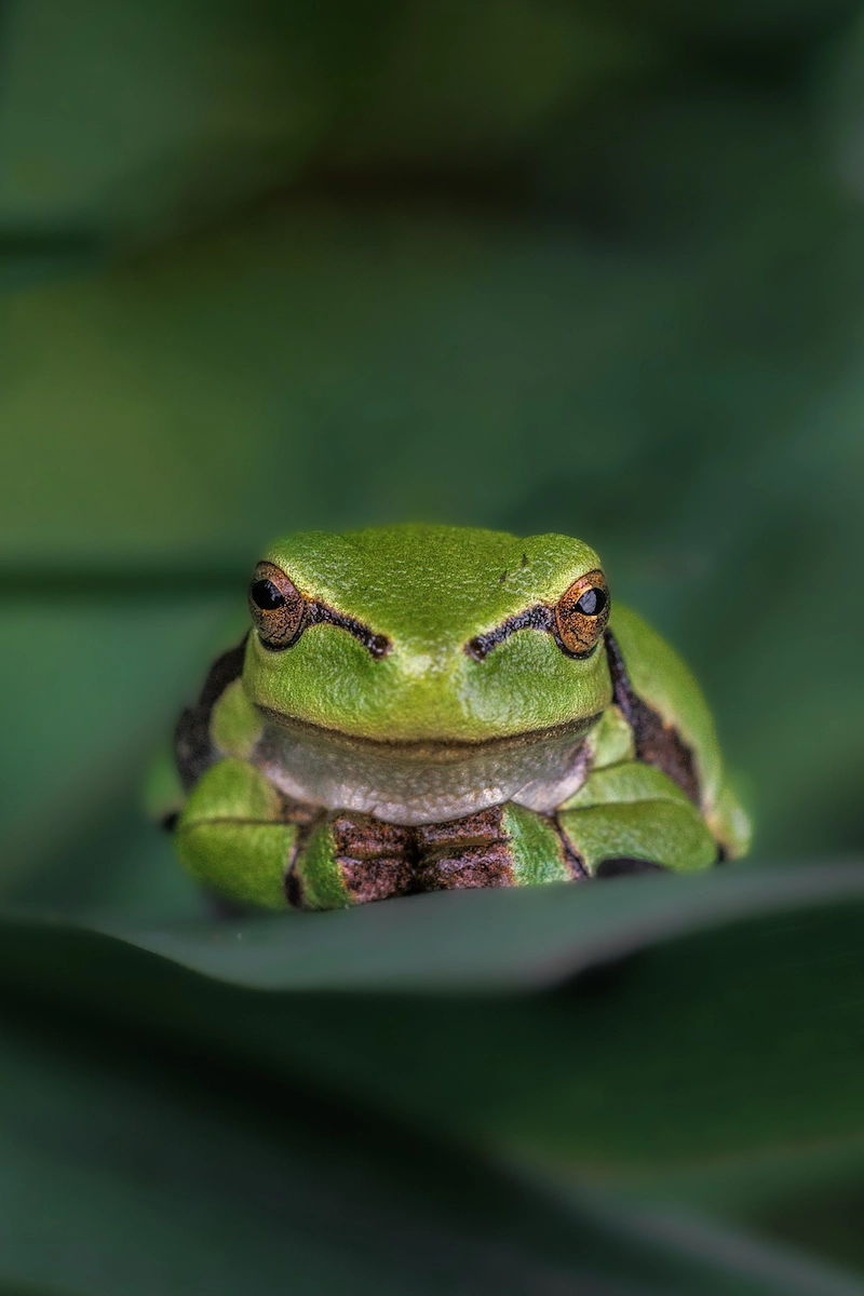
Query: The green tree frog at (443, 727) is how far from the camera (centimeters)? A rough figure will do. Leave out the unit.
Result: 6
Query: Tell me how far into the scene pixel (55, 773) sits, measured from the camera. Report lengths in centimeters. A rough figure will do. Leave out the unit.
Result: 8
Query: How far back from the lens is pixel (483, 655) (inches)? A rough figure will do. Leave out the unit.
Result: 2
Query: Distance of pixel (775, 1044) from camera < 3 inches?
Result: Yes
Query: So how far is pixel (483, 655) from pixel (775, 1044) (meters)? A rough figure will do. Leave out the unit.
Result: 0.02
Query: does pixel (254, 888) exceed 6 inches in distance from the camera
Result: No
